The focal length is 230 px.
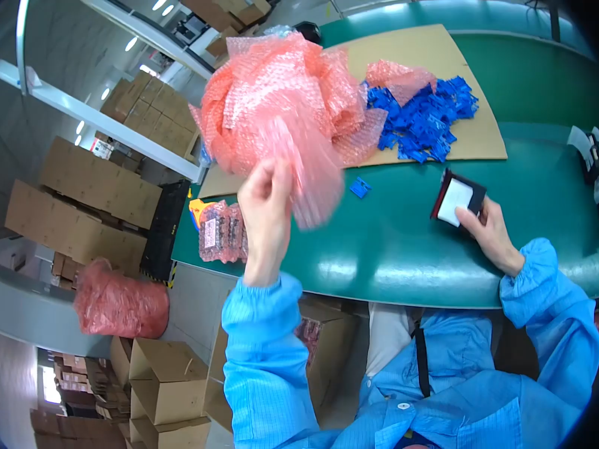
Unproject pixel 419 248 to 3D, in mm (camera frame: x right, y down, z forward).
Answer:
(207, 41, 358)

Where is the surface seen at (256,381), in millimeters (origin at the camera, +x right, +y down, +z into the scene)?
(-59, 235, 282)

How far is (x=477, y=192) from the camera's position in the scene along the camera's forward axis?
0.238 m

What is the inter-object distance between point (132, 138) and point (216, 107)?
0.325 metres

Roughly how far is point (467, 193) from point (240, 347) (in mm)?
377

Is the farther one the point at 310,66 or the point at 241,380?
the point at 310,66

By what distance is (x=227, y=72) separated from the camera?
46.8 cm

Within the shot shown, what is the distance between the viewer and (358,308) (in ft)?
3.409

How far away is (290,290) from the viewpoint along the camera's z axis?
0.287 meters

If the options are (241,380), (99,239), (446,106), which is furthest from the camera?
(99,239)

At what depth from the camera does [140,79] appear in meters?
1.610

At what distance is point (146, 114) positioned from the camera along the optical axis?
1.894 meters

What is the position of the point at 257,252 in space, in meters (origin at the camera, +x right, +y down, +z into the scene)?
(-0.045, 0.030, 0.246)

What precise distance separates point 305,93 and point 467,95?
0.355 meters

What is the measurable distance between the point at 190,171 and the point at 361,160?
22.90 inches

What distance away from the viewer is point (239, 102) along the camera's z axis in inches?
16.75

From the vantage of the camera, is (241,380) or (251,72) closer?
(241,380)

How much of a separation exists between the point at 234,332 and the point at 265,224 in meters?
0.167

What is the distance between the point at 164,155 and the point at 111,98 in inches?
89.53

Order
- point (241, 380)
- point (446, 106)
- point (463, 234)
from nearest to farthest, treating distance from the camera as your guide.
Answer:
point (241, 380) → point (463, 234) → point (446, 106)

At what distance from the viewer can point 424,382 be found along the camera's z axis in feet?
1.138

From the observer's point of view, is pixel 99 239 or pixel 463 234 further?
pixel 99 239

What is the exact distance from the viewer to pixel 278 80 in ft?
1.319
